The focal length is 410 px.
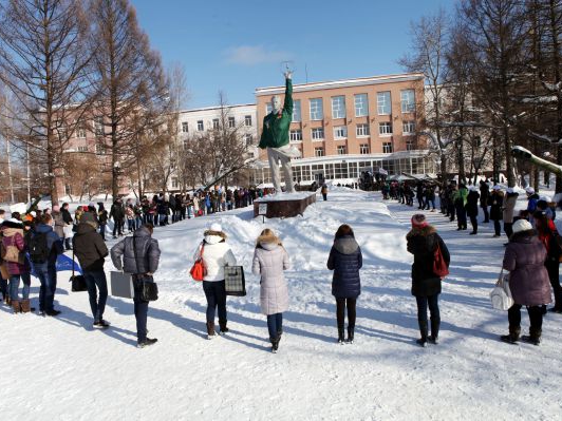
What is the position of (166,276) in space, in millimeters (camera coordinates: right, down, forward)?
(-2758, 1599, 9874)

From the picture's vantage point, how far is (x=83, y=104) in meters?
18.4

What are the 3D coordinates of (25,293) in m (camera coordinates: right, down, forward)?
(-4.51, 1.48, 7.18)

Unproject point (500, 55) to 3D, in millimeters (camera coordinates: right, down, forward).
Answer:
(9145, -6489, 17629)

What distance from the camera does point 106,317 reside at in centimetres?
689

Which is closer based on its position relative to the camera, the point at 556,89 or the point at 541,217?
the point at 541,217

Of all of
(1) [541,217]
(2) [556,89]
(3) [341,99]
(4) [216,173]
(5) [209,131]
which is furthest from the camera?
(3) [341,99]

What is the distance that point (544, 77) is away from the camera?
1545 cm

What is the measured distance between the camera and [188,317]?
676 centimetres

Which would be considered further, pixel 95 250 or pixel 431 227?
pixel 95 250

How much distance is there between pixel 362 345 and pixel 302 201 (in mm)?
8927

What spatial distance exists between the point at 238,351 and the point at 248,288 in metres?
3.03

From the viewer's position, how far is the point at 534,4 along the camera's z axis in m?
14.0

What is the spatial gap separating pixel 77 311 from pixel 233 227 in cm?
538

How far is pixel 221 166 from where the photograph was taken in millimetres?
39299

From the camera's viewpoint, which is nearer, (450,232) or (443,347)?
(443,347)

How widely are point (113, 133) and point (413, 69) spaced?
22075 mm

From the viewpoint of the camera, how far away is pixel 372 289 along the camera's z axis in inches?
297

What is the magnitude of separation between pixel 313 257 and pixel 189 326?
4.46 metres

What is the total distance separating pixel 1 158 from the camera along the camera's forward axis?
32.6 meters

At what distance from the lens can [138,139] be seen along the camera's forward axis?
21.6m

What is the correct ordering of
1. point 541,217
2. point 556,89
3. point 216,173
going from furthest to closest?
point 216,173, point 556,89, point 541,217

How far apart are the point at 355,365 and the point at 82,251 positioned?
404 cm
